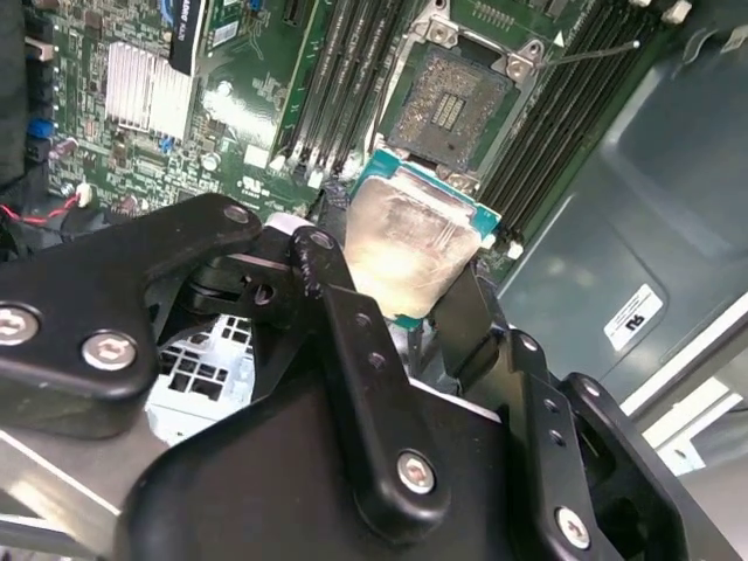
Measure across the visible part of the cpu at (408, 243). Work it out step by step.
Real span ≈ 4.1 cm
Edge pixels: (349, 206), (457, 274)
Span in the image = √((457 − 349)² + (274 − 206)²) = 128 px
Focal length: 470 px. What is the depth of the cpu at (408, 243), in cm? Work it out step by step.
Distance = focal length × real span / span in the image = 470 × 4.1 / 128 = 15.1 cm
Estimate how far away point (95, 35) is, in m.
0.244
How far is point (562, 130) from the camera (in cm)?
26.7
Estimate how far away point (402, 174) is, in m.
0.135
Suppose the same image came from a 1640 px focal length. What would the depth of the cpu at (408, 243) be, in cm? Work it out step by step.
Distance = focal length × real span / span in the image = 1640 × 4.1 / 128 = 52.5 cm
